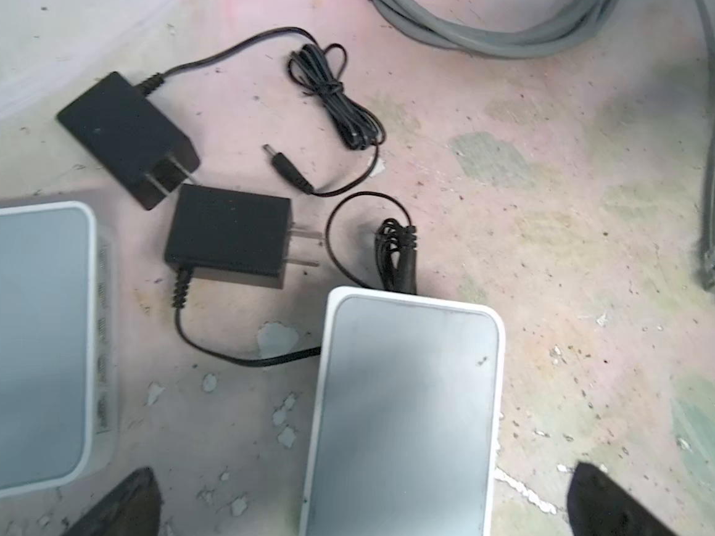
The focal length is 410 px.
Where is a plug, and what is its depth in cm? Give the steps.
Pixel: (119, 126)
Edge pixels: (103, 165), (158, 110)
Size in pixels = sqrt((158 - 103)**2 + (165 - 110)**2) = 78 px
Actual size ~ 3.3 cm
Depth = focal length * actual size / size in pixels = 410 * 3.3 / 78 = 17.3 cm
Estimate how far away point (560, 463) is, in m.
0.19
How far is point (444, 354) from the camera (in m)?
0.16
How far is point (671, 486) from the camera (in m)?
0.19
